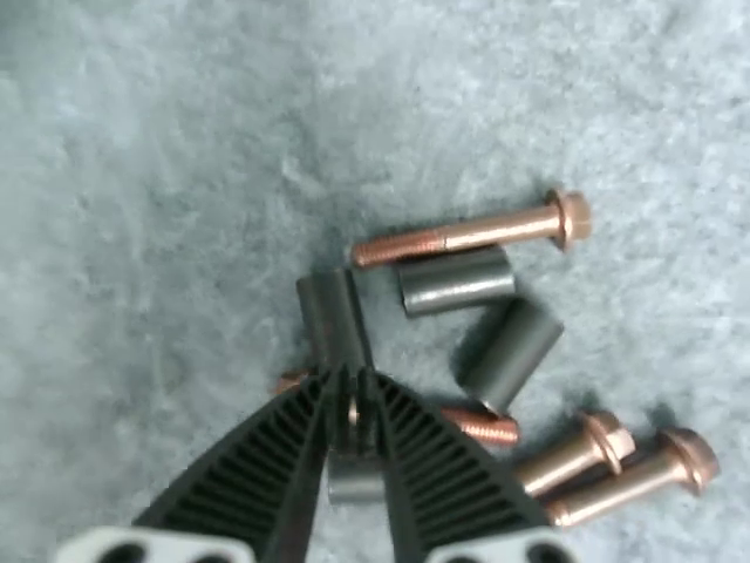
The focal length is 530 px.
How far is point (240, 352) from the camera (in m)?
0.167
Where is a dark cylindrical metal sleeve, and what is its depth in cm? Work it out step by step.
Position in the image: (449, 282)
Endpoints: (402, 292), (511, 270)
Span in pixels = sqrt((511 - 402)^2 + (292 - 270)^2) = 111 px
Physical span: about 3.3 cm
Distance = focal length * physical span / span in pixels = 530 * 3.3 / 111 = 15.8 cm
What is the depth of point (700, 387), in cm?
16.6
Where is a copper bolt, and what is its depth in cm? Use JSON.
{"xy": [564, 219], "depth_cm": 16.0}
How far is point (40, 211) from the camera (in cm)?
17.3
